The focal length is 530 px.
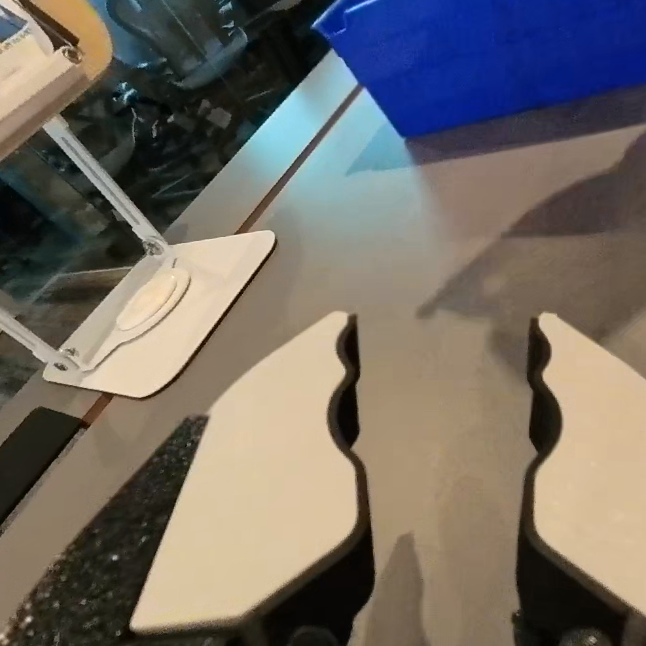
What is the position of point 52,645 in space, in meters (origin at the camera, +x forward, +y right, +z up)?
(0.066, -0.029, -0.037)

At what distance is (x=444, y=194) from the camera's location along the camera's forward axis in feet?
1.15

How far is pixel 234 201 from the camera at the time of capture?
588mm

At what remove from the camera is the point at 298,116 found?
0.67 metres

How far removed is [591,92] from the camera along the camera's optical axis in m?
0.32

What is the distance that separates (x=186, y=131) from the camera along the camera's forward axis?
3762 mm

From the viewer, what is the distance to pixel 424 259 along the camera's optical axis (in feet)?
1.03

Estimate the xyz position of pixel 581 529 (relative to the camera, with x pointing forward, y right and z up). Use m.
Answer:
(0.065, 0.035, -0.028)

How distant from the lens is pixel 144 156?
306.3 centimetres

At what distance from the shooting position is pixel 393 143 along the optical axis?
45.4 centimetres

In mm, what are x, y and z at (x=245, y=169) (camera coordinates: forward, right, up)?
(640, -76, 169)

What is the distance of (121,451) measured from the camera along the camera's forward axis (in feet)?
1.22
